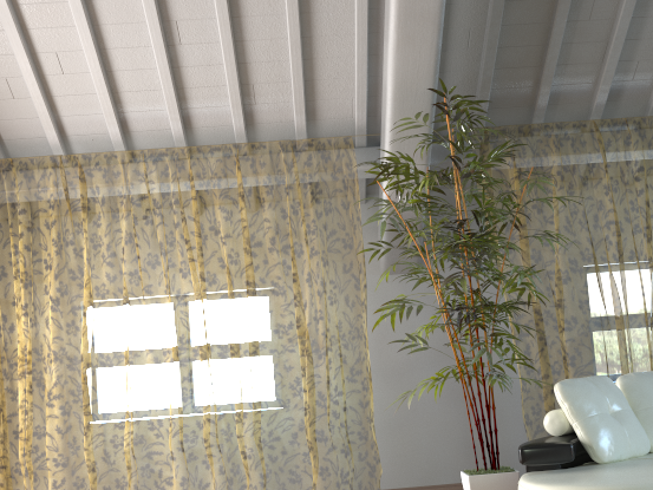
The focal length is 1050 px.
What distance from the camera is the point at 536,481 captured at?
4.39 metres

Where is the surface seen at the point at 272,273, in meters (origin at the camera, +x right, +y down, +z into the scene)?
(-0.74, 0.39, 14.43)

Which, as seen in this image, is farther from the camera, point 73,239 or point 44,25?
point 73,239

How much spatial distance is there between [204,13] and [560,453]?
3557 mm

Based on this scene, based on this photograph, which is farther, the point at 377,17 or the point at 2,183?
the point at 2,183

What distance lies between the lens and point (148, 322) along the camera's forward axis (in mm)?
15128

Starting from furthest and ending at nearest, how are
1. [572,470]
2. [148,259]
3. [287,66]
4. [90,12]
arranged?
[148,259]
[287,66]
[90,12]
[572,470]

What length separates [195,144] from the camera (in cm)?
760

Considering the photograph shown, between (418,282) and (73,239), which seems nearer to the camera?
(418,282)

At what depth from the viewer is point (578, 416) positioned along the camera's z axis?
4.85 m

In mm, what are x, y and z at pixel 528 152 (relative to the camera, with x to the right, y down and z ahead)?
(2524, -1149, 13028)

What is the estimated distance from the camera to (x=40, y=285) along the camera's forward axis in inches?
627

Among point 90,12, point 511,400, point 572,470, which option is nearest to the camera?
point 572,470

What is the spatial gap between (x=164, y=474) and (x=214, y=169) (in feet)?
14.1

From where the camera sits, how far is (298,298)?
20.4 m

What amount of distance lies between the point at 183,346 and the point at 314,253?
2488 millimetres

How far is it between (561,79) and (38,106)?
3.56 metres

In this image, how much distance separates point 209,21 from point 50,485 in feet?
28.7

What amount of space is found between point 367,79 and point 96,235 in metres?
9.36

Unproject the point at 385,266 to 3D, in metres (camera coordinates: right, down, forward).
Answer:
(0.46, 0.17, 8.06)

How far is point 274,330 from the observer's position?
1443cm

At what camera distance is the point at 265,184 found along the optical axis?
1442 cm

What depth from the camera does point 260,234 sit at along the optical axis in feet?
48.2
